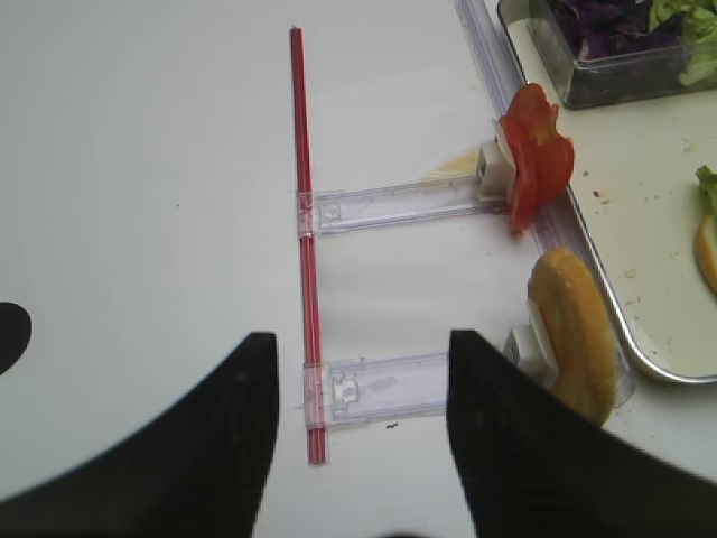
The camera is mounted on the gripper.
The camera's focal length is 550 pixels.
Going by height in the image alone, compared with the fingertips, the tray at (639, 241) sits higher.
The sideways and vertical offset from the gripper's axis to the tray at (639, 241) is 18.8 centimeters right and 6.4 centimeters down.
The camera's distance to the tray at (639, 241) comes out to 36.9 centimeters.
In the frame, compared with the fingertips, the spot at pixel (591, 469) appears lower.
